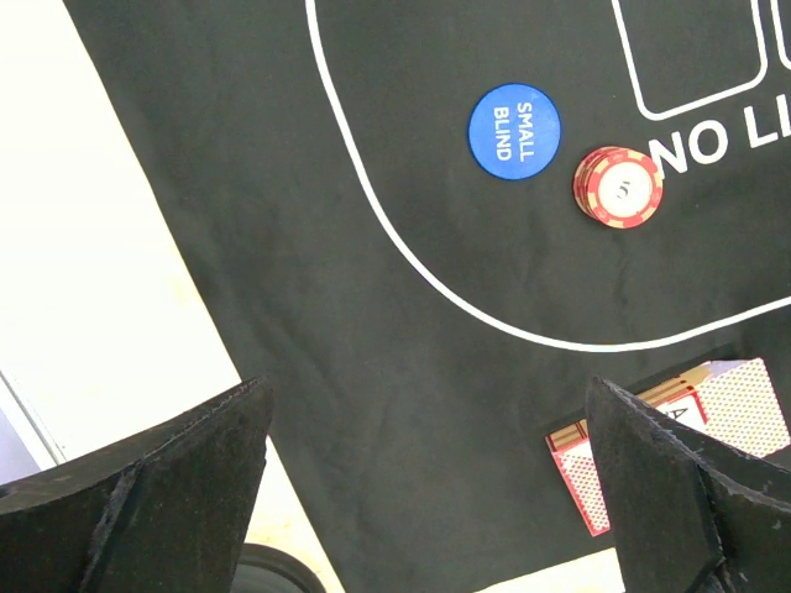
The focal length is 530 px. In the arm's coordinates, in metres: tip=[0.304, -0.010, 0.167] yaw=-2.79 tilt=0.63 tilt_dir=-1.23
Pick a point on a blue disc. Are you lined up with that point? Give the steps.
Blue disc: pixel (513, 129)
Where the gripper would land if lowered straight down: (438, 284)
Offset right in the image: about 0.039 m
Offset up in the image: about 0.084 m
Image right, in the arm's axes = (cos(yaw), sin(yaw)) = (cos(-2.79), sin(-2.79)) = (-0.939, -0.344)
Image up, in the arm's axes = (-sin(yaw), cos(yaw)) = (0.344, -0.939)
Move = offset right * image right + offset up * image up = 0.039 * (-0.939, -0.344) + 0.084 * (0.344, -0.939) = (-0.008, -0.092) m
Target = tip + move = (0.304, -0.010) + (-0.008, -0.092) = (0.296, -0.102) m
Length of the move = sqrt((-0.008)^2 + (-0.092)^2) = 0.092 m
Lined up (within 0.02 m)? 0.092 >= 0.02, so no
